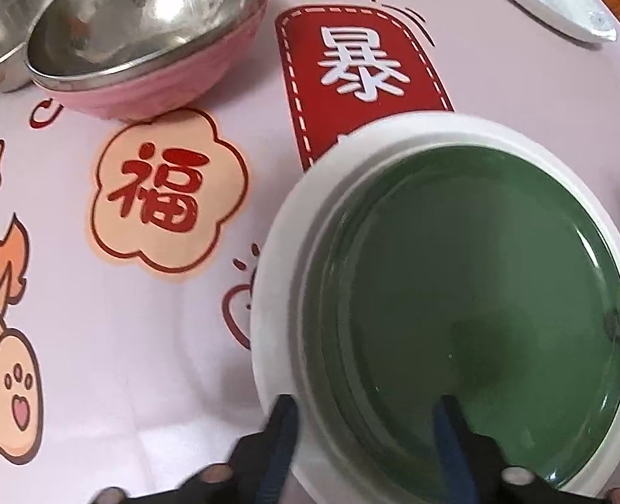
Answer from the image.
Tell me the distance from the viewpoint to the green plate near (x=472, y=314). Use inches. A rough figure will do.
About 6 inches.
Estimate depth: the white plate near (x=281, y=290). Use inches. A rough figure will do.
About 5 inches.
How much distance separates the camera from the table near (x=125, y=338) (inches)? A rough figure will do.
About 6 inches.
